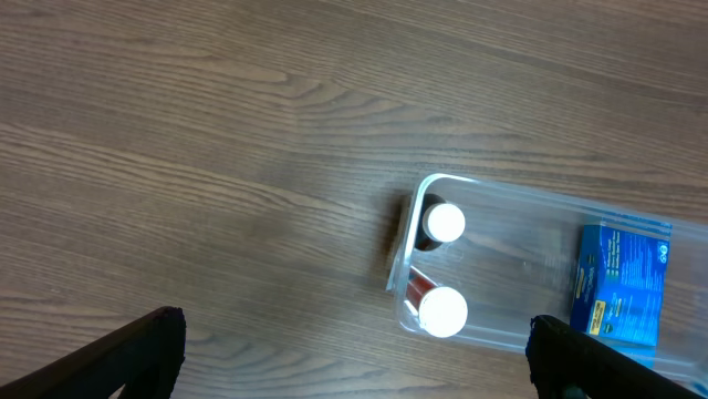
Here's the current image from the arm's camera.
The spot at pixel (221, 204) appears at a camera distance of 37.5 centimetres.
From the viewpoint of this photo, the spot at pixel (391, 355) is 38.0 centimetres away.
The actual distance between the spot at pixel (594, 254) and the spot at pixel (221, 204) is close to 39.3 centimetres.
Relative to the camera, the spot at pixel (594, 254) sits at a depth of 37.2 centimetres.
